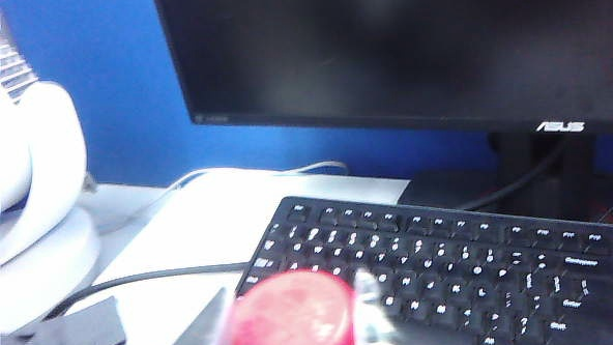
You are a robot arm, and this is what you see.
Q: does the keyboard at [414, 267] fall within 5.4 inches of gripper tips
Write 1 for yes and 0 for no.
A: 0
